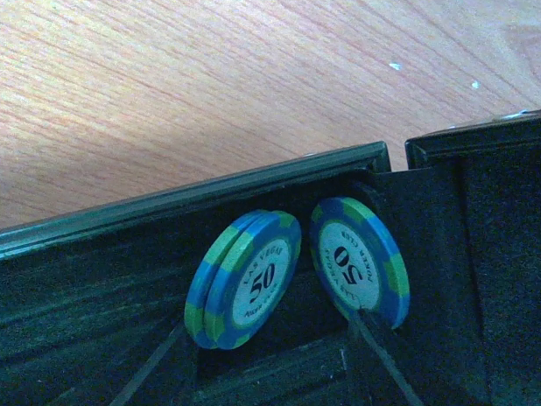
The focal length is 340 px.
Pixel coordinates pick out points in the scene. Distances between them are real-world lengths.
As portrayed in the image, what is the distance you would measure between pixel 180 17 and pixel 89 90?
1.39 inches

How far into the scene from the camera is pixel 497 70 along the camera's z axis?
135mm

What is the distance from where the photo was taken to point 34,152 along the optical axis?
9.8 cm

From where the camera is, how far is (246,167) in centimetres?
11.4

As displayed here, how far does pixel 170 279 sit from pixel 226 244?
0.100 feet

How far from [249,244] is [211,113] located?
0.159ft

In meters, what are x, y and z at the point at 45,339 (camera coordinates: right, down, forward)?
(-0.063, 0.038, 0.094)

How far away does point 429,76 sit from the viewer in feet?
0.419

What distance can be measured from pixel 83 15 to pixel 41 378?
0.103 m

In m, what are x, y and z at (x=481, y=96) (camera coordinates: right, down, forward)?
(0.083, -0.042, 0.135)

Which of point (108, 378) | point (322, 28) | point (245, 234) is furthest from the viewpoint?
point (322, 28)

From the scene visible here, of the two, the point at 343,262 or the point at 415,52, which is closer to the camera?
the point at 343,262

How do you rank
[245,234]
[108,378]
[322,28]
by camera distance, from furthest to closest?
[322,28] > [245,234] > [108,378]

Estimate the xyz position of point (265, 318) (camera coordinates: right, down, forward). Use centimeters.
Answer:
(-0.1, 3.4, 10.0)

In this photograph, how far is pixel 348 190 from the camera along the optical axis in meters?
0.109

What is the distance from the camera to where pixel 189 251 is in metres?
0.103

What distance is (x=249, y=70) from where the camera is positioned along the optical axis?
11.1cm

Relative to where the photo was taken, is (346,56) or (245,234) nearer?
(245,234)

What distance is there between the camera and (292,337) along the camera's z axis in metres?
0.113

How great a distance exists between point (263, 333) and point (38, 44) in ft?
0.355

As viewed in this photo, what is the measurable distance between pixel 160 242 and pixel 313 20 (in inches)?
3.46

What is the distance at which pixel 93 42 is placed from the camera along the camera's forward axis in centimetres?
9.9
